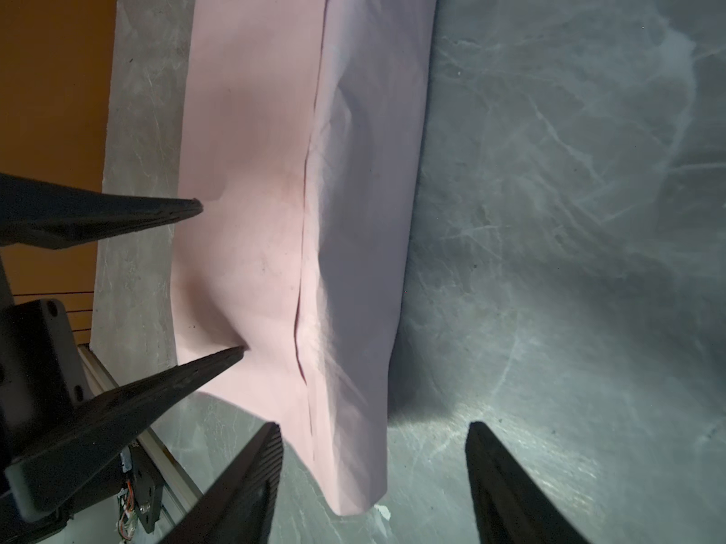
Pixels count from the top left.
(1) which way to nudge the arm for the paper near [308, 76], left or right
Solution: The answer is left.
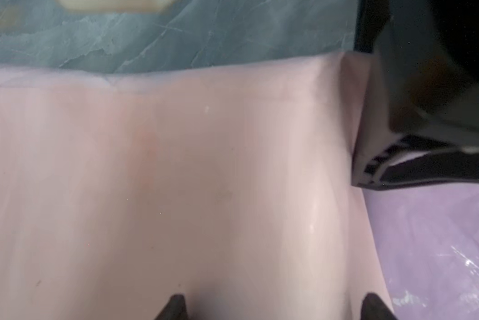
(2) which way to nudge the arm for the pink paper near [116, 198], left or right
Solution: The answer is left.
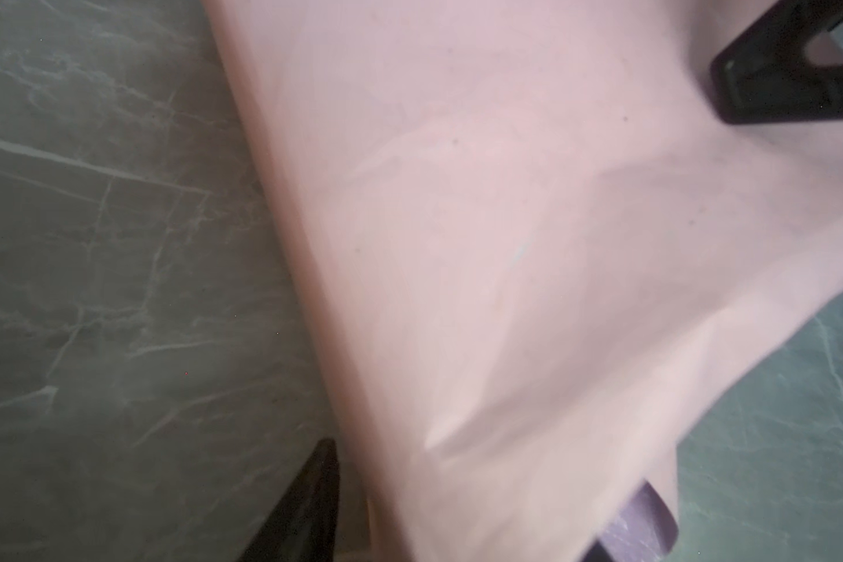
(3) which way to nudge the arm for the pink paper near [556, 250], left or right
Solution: The answer is right.
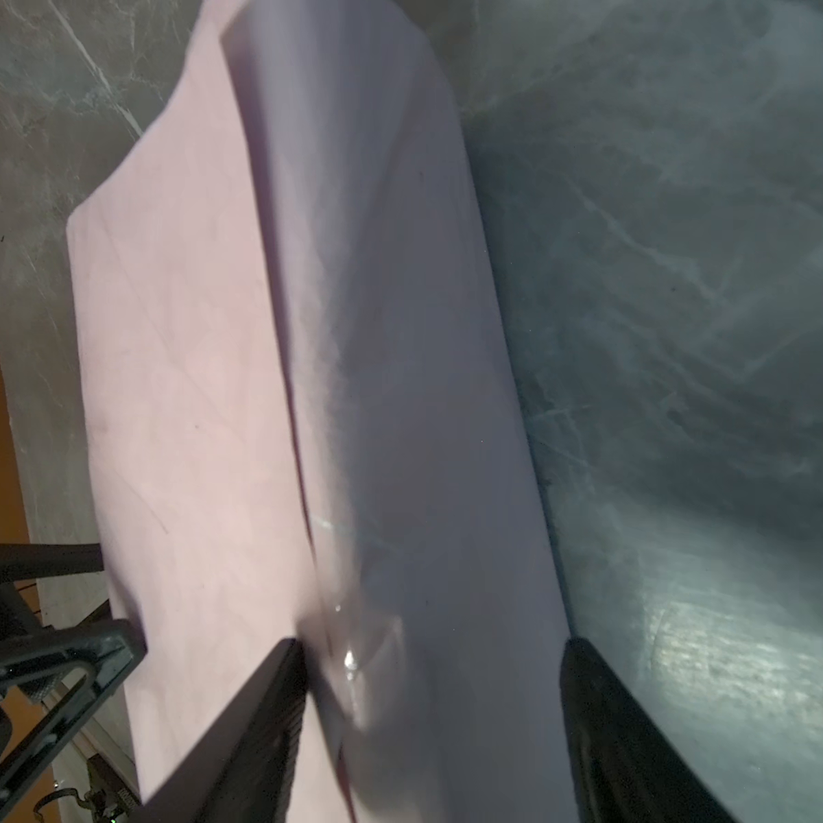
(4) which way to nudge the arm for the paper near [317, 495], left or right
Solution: The answer is left.
